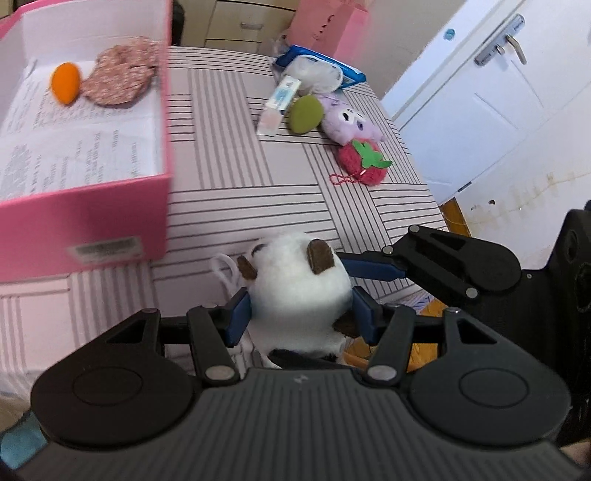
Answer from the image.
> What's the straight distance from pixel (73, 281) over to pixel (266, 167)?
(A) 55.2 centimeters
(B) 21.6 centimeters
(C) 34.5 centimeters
B
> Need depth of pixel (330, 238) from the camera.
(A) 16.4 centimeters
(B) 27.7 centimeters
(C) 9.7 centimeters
B
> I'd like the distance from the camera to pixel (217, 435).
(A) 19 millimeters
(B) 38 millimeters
B
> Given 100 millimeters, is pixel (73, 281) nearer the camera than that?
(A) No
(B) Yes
A
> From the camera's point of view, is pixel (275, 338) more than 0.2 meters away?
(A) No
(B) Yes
A
